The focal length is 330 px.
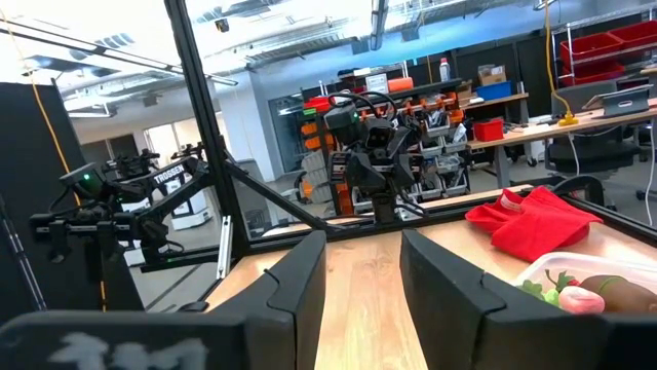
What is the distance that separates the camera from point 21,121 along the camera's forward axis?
7.240ft

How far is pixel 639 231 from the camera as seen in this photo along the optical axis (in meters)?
0.491

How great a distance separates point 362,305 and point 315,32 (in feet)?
17.688

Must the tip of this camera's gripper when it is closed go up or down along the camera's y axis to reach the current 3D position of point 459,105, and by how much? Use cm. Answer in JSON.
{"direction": "up", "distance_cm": 59.6}

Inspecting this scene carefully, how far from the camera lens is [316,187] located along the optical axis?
118.78 inches

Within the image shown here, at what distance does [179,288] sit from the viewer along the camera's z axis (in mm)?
3054

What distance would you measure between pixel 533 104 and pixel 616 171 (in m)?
2.511

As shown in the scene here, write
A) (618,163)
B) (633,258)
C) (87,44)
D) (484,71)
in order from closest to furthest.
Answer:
(633,258), (618,163), (87,44), (484,71)

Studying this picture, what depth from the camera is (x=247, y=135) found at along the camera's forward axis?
17.963 ft

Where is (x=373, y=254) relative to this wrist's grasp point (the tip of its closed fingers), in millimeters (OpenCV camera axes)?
(76, 116, 556)

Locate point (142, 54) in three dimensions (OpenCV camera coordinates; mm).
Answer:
(-2648, -1861, 4650)

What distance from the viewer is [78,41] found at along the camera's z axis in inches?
149.32

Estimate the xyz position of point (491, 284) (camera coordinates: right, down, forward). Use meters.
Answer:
(0.033, 0.020, 0.067)

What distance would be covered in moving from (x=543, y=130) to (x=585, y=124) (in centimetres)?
24.8

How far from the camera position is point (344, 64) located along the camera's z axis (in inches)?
213.25

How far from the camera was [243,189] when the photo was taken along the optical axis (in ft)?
2.653

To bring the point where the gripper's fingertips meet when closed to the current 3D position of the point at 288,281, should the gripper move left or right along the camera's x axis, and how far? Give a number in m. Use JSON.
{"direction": "left", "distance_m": 0.019}

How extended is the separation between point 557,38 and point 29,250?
648.4cm

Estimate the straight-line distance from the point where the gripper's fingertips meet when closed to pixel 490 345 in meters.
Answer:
0.057

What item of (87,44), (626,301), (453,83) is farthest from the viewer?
(87,44)

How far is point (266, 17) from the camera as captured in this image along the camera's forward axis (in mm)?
4824

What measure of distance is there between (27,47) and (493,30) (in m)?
6.102

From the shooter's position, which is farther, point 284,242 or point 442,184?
point 442,184

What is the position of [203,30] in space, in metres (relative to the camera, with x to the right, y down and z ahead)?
(-1.807, -2.245, 4.736)

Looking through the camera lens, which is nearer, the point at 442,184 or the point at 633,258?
the point at 633,258

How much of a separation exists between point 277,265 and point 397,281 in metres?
0.494

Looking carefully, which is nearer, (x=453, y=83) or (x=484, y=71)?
(x=453, y=83)
